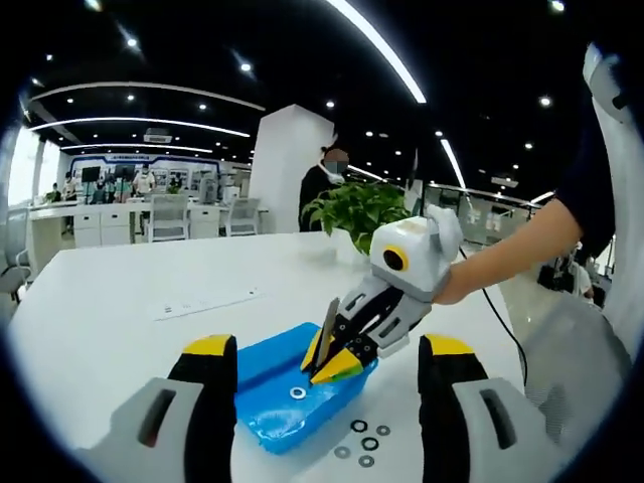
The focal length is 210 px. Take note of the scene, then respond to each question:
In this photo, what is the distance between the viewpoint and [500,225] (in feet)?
13.73

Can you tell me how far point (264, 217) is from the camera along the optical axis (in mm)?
3194

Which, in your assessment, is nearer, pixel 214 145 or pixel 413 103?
pixel 413 103

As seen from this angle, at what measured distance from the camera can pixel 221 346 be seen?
0.271ft

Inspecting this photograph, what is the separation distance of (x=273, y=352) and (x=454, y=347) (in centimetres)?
23.0

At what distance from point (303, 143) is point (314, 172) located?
1847mm

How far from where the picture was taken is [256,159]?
354.1 centimetres

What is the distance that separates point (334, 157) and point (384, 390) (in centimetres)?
170.4

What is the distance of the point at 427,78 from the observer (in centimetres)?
198.9

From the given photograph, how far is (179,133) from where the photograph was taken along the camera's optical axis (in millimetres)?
4084

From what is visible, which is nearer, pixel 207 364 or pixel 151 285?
pixel 207 364

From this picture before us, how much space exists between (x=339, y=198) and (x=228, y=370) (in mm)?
742

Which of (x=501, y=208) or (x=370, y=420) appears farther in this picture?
(x=501, y=208)

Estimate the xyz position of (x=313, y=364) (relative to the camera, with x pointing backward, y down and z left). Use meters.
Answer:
(-0.171, 0.112, 0.012)

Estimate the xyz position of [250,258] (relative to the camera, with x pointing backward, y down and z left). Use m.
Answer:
(-0.718, 0.057, 0.270)

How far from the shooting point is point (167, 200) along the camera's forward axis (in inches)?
69.29

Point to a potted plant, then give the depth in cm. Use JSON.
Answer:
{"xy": [353, 209], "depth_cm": 71.8}

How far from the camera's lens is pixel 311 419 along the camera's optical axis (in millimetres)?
139
